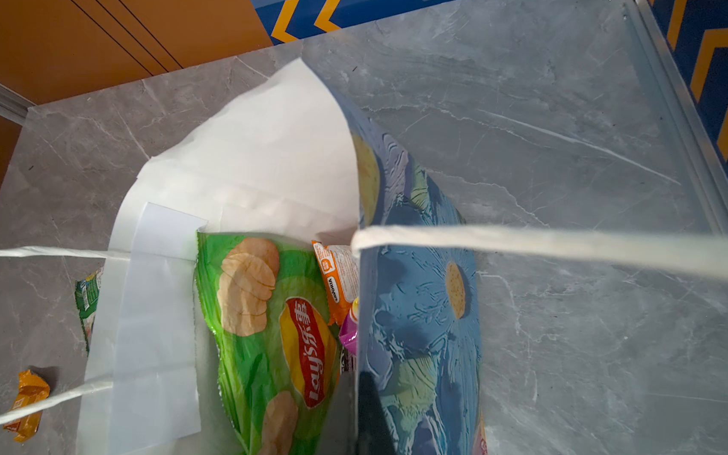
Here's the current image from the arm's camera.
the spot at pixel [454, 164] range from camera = 15.2 inches
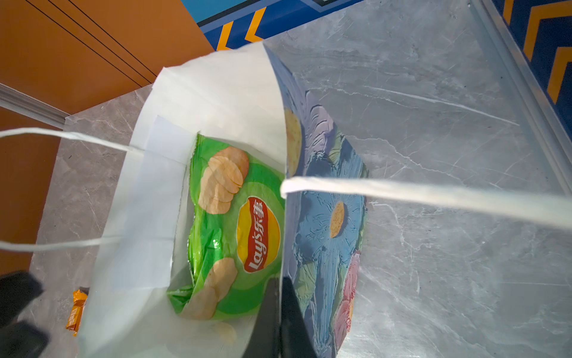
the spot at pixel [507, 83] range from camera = 12.7 inches
